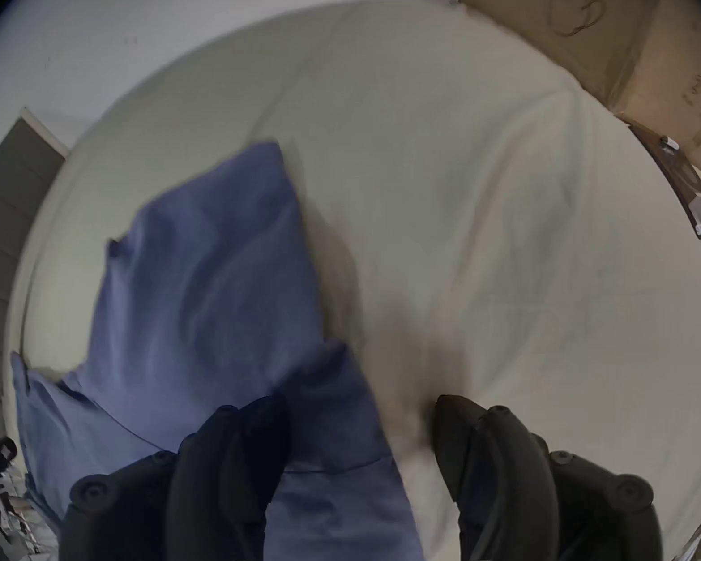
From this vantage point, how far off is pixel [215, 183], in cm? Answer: 13.4 centimetres
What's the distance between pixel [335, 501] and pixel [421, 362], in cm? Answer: 7.0 centimetres
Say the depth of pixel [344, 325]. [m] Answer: 0.104 metres
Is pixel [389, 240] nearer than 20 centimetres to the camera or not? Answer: yes
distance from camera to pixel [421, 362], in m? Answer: 0.095 metres
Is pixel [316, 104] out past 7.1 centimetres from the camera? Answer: yes
